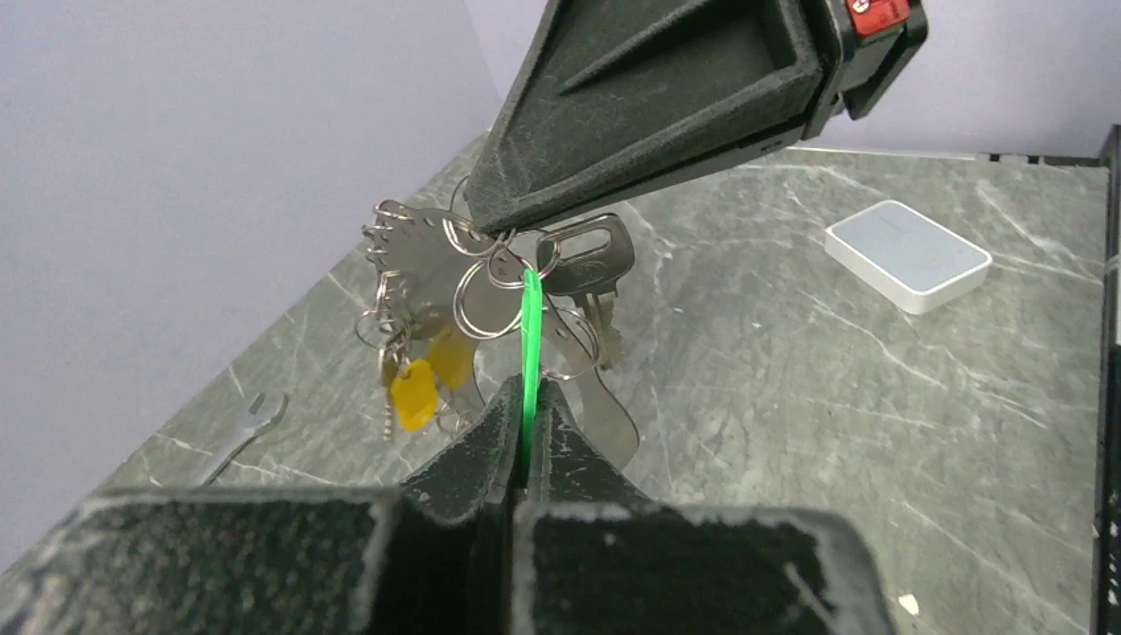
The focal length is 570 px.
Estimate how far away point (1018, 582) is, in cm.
29.5
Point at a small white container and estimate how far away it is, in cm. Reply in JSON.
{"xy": [904, 254], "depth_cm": 44.3}
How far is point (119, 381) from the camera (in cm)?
53.4
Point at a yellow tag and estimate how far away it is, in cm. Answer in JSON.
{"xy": [454, 351], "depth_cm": 16.6}
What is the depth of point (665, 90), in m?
0.121
